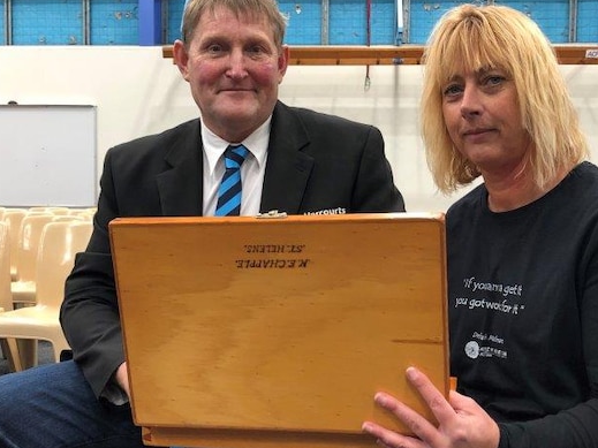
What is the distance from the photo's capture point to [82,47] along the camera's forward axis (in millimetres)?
7633

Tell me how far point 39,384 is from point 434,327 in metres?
0.80

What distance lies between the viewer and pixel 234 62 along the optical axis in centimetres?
129

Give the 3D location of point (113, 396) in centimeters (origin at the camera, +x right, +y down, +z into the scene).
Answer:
(-32, 29, 122)

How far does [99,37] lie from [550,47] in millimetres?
8111

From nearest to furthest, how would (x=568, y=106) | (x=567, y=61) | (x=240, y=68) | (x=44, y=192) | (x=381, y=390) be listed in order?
(x=381, y=390), (x=568, y=106), (x=240, y=68), (x=567, y=61), (x=44, y=192)

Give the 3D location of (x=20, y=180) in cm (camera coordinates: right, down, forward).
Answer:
(-294, -46, 760)

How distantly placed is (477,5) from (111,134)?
272 inches

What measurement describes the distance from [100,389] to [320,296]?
1.91 ft

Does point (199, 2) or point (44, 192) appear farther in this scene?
point (44, 192)

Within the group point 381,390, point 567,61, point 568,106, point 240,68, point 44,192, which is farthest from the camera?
point 44,192

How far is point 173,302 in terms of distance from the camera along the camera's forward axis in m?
0.86

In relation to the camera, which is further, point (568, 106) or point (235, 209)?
point (235, 209)

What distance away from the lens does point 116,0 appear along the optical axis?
842 cm

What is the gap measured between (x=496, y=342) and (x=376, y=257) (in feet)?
1.15

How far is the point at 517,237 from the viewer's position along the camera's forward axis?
1.06m

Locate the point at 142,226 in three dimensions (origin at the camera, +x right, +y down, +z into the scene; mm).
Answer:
(-186, 3, 851)

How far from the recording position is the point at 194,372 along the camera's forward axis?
0.87m

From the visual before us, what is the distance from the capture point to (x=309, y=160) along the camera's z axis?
137 centimetres

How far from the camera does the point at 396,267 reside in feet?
2.54

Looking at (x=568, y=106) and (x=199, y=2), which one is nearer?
(x=568, y=106)

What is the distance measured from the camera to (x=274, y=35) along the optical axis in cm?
134

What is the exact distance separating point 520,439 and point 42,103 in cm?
754
